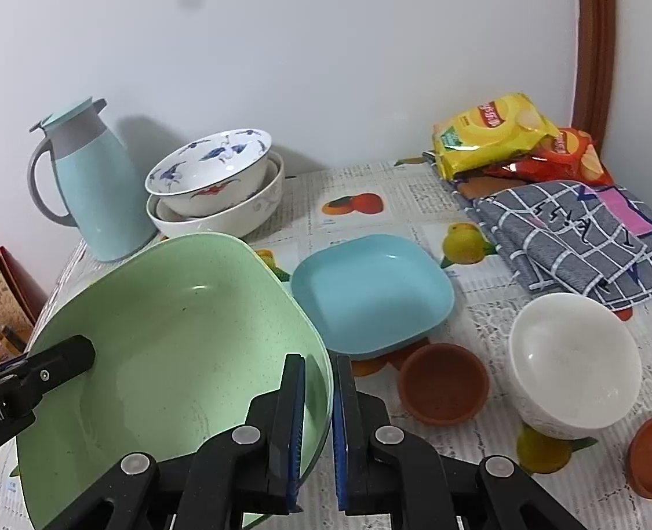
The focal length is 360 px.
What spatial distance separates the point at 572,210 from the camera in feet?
1.144

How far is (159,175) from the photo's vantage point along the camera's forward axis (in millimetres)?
453

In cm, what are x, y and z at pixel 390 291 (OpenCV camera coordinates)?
(6.4, 2.6, 35.0)

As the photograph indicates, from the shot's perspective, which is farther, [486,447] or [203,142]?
[203,142]

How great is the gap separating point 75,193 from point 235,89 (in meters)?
0.278

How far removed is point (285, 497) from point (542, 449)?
25.3 cm

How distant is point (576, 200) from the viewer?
0.354m

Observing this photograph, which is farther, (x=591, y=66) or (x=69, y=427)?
(x=591, y=66)

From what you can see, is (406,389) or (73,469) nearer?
(73,469)

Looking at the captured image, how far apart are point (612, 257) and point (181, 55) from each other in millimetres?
620

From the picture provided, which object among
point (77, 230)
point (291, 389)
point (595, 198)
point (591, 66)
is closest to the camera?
point (291, 389)

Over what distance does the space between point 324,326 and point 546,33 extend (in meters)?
0.614

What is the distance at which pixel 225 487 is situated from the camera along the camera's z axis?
0.186 ft

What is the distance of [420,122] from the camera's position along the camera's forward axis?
542 millimetres

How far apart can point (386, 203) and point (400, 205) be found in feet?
0.065

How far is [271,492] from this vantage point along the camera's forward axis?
0.200 feet

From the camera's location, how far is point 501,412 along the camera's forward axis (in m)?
0.246

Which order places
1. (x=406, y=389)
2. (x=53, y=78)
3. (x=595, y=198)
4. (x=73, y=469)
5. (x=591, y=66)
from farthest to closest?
1. (x=591, y=66)
2. (x=53, y=78)
3. (x=595, y=198)
4. (x=406, y=389)
5. (x=73, y=469)

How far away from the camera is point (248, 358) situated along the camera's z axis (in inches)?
5.64

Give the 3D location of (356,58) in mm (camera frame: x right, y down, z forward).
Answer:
(47, -309, 469)

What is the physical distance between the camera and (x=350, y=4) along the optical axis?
1.359 ft

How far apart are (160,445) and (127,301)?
77 mm

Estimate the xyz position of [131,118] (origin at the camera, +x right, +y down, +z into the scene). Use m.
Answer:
(-0.308, -0.237, 0.475)
